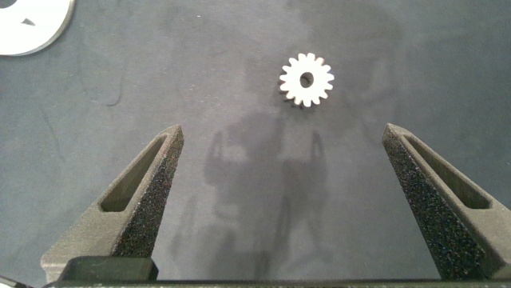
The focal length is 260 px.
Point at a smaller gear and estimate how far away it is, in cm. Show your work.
Position in the image: (307, 69)
Endpoints: (301, 102), (313, 54)
Size in pixels = sqrt((313 - 301)^2 + (102 - 54)^2) = 49 px
True size ≈ 4.6 cm
Distance = focal length * true size / size in pixels = 260 * 4.6 / 49 = 24.4 cm
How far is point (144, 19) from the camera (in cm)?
26.9
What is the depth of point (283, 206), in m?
0.291
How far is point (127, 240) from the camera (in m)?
0.074
